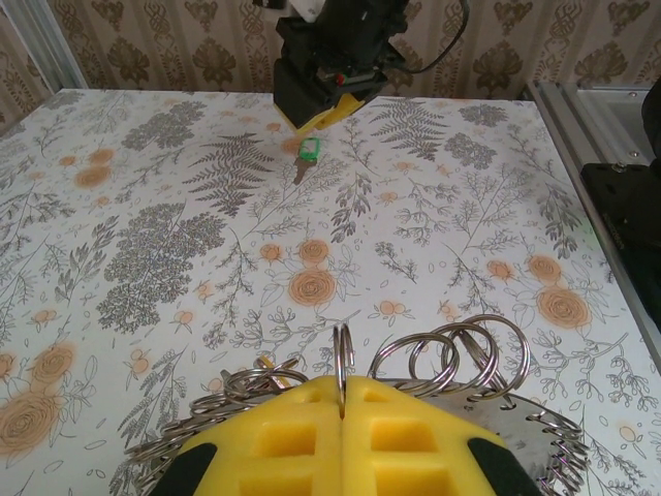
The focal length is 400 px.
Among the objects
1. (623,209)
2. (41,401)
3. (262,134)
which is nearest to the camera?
(41,401)

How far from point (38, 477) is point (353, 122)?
461mm

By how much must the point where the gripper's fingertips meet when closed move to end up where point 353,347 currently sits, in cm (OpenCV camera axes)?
(1.3, 3.9, 20.6)

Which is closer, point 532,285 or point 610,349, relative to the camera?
point 610,349

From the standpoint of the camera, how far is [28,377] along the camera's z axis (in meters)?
0.290

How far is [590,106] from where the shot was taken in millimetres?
526

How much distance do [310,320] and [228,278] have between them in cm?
8.5

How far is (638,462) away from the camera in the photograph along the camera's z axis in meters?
0.241

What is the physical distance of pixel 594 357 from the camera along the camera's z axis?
0.289 metres

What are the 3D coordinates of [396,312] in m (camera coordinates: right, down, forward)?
(0.049, 0.051, 0.321)

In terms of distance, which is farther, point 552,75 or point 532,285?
point 552,75

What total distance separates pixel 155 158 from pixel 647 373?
517mm

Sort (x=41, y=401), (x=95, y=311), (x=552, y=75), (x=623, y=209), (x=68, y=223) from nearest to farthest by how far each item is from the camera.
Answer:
(x=41, y=401), (x=95, y=311), (x=623, y=209), (x=68, y=223), (x=552, y=75)

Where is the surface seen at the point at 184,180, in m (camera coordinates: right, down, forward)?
(-0.167, -0.076, 0.448)

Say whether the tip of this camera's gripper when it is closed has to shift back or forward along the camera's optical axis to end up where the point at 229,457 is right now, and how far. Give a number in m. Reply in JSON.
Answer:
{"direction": "back", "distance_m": 0.033}

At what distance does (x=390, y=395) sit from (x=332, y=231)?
0.309 metres

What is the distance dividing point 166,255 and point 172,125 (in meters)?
0.242

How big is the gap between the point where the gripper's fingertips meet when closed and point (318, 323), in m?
0.223

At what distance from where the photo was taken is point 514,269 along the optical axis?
34.7 cm

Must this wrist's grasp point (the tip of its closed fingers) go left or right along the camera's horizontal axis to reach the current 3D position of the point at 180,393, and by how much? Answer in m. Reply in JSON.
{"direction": "left", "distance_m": 0.109}

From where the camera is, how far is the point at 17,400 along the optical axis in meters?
0.279

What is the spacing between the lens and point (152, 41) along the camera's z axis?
60.8cm

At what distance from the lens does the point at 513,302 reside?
324mm

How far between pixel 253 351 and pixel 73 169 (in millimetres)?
343

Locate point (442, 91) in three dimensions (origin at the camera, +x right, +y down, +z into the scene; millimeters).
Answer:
(165, -239, 610)

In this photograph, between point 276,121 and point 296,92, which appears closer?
point 296,92

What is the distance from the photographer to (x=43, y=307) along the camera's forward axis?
333 mm
